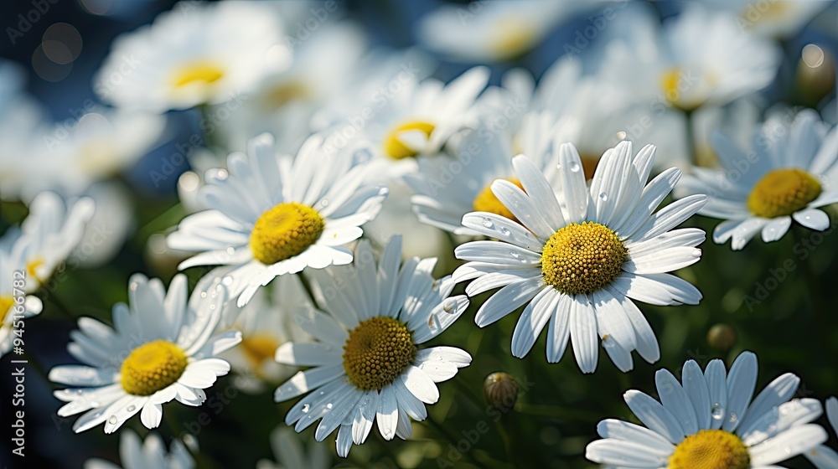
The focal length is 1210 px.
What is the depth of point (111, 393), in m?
0.24
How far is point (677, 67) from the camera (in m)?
0.31
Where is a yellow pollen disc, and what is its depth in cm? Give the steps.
Pixel: (582, 258)
Endpoints: (541, 270), (623, 245)
Apparent span = √((623 - 541)² + (270 - 245)²) = 86 px
True span ≈ 1.6 cm
Distance = focal length · true span / apparent span = 1210 · 1.6 / 86 = 22.5 cm
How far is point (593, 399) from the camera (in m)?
0.27
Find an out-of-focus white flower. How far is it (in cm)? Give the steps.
Pixel: (279, 213)
Endpoints: (173, 248), (385, 188)
Apparent span = √((385 - 173)² + (248 - 188)²) = 220 px
True span ≈ 4.5 cm
Distance = focal length · true span / apparent span = 1210 · 4.5 / 220 = 24.8 cm
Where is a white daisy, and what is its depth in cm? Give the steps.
Pixel: (583, 255)
Endpoints: (468, 292), (704, 202)
Apparent span = √((704 - 468)² + (292 - 202)²) = 253 px
True span ≈ 4.6 cm
Distance = focal length · true span / apparent span = 1210 · 4.6 / 253 = 22.0 cm
